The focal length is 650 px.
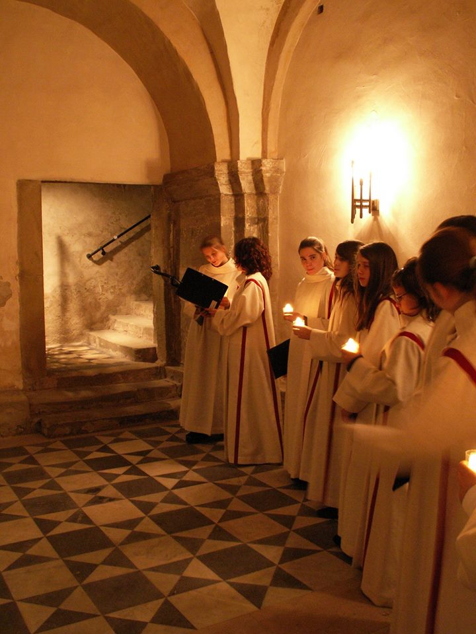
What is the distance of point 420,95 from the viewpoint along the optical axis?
4238 millimetres

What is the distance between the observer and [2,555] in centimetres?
363

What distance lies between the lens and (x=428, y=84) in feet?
13.7

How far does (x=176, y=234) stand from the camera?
23.1 feet

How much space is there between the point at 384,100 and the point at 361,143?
1.22 ft

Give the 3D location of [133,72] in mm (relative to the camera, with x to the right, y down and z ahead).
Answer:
(-1075, -2506, 6676)

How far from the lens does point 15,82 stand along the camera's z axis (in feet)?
20.0

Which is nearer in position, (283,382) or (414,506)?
(414,506)

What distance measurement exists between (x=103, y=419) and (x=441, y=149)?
394cm

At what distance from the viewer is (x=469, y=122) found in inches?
153

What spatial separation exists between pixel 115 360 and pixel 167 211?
202 cm

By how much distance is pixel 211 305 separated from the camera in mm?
5555

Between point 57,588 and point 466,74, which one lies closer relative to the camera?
point 57,588

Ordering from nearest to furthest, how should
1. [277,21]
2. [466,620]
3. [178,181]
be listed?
1. [466,620]
2. [277,21]
3. [178,181]

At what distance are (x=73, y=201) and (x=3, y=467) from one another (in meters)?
5.23

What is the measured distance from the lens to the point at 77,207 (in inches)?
376

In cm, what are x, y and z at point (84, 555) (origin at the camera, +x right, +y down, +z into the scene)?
(-85, 133, 363)

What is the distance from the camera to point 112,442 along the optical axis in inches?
231

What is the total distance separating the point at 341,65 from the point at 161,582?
390 cm

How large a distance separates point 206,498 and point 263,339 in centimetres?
137

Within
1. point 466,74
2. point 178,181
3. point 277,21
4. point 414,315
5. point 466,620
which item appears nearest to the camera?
point 466,620

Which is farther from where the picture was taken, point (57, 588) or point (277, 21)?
point (277, 21)

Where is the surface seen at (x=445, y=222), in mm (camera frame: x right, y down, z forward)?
(890, -405, 2795)
